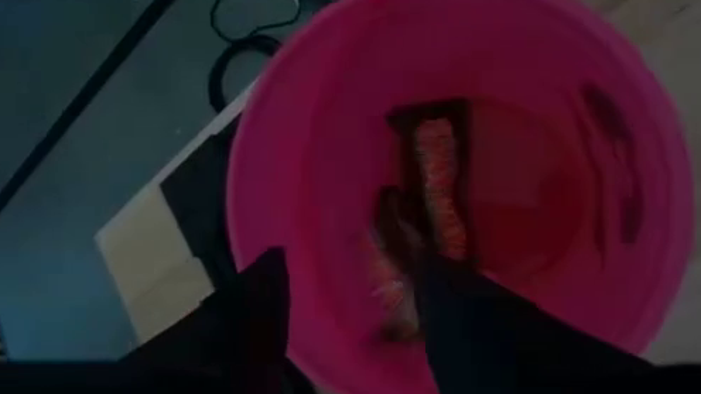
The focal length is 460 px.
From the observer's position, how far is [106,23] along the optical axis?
156.4cm

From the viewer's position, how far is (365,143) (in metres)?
0.213

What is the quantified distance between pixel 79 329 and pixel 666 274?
195.0 centimetres

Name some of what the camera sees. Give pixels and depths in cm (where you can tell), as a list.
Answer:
- dark-wrapped candy (433,182): 21.5 cm
- pink bucket (328,119)

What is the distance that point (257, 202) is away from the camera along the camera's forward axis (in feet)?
0.608

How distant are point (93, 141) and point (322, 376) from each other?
68.59 inches

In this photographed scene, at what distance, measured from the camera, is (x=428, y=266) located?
0.331 feet

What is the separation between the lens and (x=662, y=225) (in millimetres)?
139

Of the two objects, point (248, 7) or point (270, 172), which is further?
point (248, 7)

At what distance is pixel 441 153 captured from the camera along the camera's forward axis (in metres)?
0.215

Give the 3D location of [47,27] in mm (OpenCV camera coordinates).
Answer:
(-1201, -672, 1705)

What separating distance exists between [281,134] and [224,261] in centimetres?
13.9

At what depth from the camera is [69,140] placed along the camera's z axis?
1665 millimetres

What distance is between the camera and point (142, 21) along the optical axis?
149.1 centimetres

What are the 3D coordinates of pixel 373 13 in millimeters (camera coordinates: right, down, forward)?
(8, -65, 163)

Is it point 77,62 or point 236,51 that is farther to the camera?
point 77,62

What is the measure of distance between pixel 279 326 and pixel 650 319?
0.109 metres

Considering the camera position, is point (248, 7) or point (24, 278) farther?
point (24, 278)
